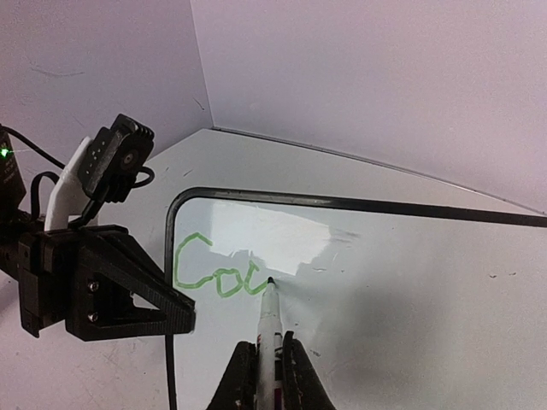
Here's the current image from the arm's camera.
Measure how far the spot at (347, 51) and the spot at (115, 133) are from each other. (Unit: cm) Answer in a sentence. Answer: The straight-line distance between the spot at (347, 51) and the spot at (115, 133) is 48.3 cm.
camera distance: the spot at (115, 133) less than the spot at (417, 235)? Answer: No
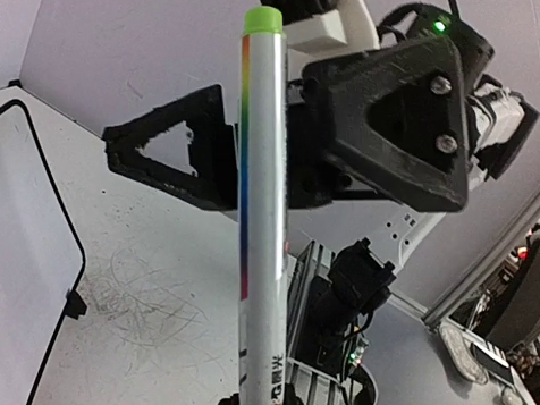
Measure how far the spot at (125, 256) and the spot at (513, 320) are from each other. (Unit: cm) Answer in a sentence. Answer: The straight-line distance between the spot at (125, 256) and the spot at (513, 320) is 114.7 cm.
camera distance: the spot at (158, 384) less than the spot at (125, 256)? Answer: Yes
